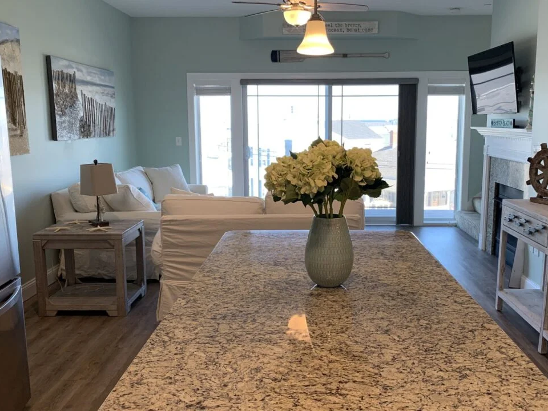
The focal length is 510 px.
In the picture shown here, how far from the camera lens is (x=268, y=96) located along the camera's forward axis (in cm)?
694

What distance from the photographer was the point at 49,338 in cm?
338

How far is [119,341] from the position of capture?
3.32 metres

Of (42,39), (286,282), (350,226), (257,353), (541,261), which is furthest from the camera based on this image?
(42,39)

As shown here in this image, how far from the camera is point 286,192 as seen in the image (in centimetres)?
149

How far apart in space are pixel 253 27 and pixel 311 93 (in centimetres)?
114

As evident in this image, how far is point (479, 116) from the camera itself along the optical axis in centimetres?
673

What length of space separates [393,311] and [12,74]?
3.67 m

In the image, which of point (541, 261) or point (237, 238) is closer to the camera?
point (237, 238)

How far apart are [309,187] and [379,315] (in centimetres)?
40

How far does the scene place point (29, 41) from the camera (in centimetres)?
428

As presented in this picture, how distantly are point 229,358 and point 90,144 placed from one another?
4824 millimetres

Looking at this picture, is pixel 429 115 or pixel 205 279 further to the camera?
pixel 429 115

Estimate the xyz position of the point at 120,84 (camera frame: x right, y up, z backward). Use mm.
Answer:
(-1882, 1486, -6408)

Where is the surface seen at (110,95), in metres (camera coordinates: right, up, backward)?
(-1.87, 1.26, -5.96)

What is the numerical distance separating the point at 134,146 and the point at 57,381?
4.48m

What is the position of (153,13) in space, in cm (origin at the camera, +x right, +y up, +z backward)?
(-150, 240, -648)

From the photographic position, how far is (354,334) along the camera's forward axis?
1.27 meters

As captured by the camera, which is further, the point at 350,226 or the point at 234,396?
the point at 350,226

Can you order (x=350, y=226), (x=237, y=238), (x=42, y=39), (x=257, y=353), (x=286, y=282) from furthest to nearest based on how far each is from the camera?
1. (x=42, y=39)
2. (x=350, y=226)
3. (x=237, y=238)
4. (x=286, y=282)
5. (x=257, y=353)

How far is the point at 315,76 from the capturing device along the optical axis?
22.1 feet

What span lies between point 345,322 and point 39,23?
13.8ft

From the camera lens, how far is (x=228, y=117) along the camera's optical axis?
6970 mm
